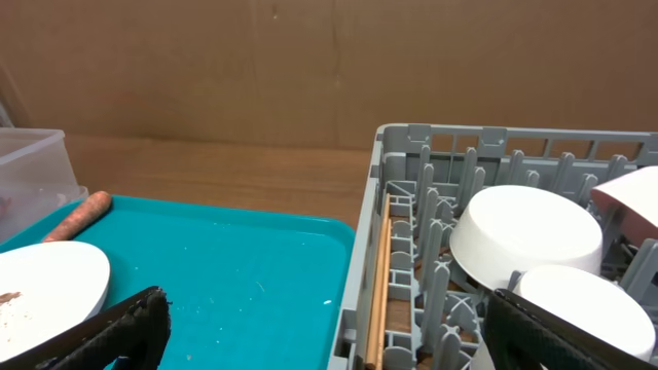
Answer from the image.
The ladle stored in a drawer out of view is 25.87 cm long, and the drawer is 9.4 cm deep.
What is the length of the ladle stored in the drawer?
The ladle is 25.87 cm long.

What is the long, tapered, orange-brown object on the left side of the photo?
It is a carrot.

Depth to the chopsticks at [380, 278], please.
around 28.6 centimetres

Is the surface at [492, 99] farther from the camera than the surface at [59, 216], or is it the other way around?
the surface at [492, 99]

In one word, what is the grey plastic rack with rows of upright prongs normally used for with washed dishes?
Drying

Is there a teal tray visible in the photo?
Yes, there is.

